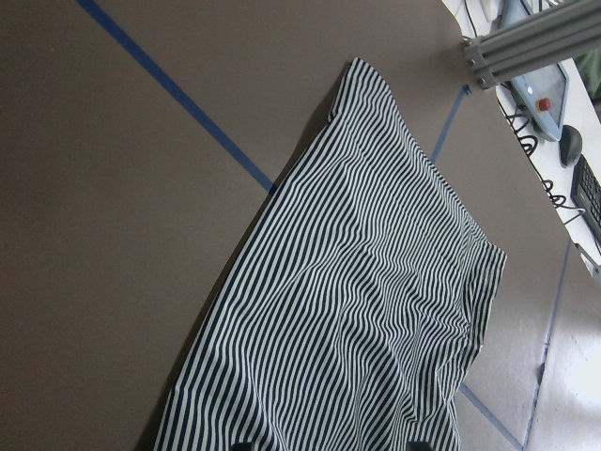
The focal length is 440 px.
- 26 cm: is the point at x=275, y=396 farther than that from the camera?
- Yes.
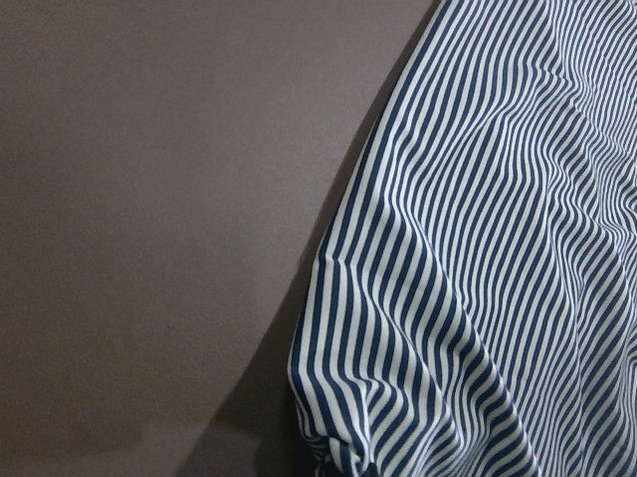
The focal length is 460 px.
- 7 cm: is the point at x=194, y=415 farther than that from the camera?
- Yes.
